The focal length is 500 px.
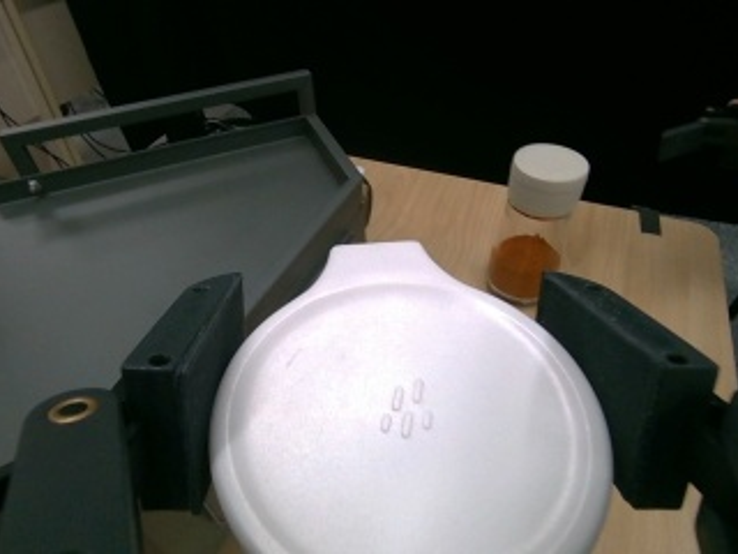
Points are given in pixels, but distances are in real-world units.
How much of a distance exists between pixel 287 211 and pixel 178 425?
30.0 cm

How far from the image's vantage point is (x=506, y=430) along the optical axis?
0.077 m

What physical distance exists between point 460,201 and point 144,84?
1239mm

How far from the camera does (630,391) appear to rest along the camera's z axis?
0.078 meters

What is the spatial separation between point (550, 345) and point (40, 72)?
182.1 cm

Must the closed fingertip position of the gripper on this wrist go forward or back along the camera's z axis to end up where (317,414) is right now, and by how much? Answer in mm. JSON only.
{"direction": "back", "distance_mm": 35}

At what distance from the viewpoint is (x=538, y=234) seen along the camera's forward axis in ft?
1.591

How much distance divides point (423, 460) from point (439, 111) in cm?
125.8

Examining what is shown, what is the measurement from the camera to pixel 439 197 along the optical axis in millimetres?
722

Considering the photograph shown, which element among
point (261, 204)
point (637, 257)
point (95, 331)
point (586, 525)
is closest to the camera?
point (586, 525)

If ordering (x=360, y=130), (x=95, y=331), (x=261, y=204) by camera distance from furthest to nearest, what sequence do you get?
1. (x=360, y=130)
2. (x=261, y=204)
3. (x=95, y=331)

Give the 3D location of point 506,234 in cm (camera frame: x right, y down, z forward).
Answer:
(13.6, -4.3, 50.9)

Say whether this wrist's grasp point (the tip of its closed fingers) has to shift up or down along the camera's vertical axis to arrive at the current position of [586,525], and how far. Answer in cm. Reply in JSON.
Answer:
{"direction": "down", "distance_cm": 2.6}

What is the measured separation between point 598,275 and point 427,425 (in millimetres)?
571

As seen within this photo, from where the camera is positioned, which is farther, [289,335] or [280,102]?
[280,102]

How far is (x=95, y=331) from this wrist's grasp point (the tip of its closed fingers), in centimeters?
23.1

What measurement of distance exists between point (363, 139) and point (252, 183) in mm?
1088

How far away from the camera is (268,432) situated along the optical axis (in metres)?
0.076

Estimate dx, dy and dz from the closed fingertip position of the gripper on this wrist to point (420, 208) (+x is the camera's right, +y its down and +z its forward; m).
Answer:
(0.068, -0.102, 0.584)

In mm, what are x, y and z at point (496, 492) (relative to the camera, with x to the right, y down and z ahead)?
(18, 30, 71)

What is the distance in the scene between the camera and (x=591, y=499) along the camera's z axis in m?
0.071

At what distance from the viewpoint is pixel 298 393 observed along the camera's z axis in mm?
81

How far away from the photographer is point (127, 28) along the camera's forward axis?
139.6cm

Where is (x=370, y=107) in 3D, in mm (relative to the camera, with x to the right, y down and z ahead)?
(1, -452, 1341)

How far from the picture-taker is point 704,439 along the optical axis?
0.235 feet

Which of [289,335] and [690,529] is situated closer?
[289,335]

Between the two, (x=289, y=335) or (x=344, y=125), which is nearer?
(x=289, y=335)
